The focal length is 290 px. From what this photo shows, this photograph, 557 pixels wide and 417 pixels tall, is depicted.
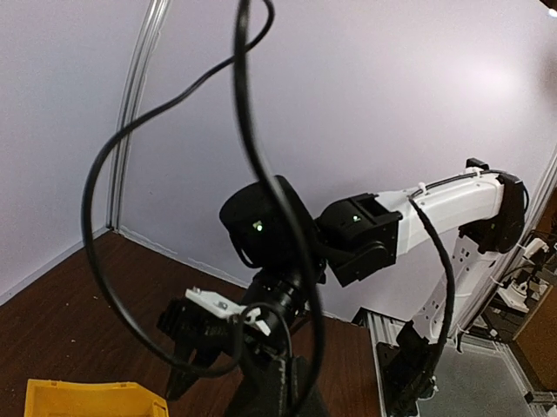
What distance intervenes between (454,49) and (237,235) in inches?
23.58

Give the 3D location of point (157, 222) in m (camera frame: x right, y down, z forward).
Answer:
(-0.332, 0.013, 0.704)

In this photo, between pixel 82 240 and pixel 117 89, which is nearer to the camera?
pixel 117 89

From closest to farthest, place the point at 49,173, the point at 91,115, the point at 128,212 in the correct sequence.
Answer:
the point at 49,173
the point at 91,115
the point at 128,212

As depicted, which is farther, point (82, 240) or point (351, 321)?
point (351, 321)

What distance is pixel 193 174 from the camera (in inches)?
25.54

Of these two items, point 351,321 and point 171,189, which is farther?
point 351,321

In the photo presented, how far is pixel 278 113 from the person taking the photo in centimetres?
58.2

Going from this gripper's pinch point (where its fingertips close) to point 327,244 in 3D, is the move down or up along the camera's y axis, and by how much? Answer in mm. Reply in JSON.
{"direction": "up", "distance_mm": 26}

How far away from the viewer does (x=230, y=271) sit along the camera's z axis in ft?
2.36

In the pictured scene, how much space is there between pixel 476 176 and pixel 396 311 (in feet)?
1.67

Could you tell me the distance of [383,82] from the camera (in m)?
0.53

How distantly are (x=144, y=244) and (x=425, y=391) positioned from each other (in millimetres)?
743

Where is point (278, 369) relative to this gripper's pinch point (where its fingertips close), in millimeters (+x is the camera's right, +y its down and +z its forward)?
(-4, -7, -12)

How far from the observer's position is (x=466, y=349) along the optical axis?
67.7 centimetres

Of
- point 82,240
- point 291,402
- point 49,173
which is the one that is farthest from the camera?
point 82,240

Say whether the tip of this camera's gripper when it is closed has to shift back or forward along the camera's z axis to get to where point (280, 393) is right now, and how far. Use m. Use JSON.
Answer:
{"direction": "back", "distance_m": 0.023}

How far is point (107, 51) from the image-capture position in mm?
452

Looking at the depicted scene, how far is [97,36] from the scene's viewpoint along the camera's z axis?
405mm

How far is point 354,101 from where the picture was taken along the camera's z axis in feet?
1.82

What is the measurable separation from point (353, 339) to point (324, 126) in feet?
1.55

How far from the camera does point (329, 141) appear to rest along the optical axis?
0.59m

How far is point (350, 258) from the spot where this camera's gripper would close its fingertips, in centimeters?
17.7

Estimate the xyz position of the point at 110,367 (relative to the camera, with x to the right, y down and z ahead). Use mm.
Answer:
(-269, 230, 352)

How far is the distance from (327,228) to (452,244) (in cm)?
49.2

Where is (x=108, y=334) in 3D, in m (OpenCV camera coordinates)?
(-0.300, 0.198, 0.405)

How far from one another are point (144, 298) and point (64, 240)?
244 mm
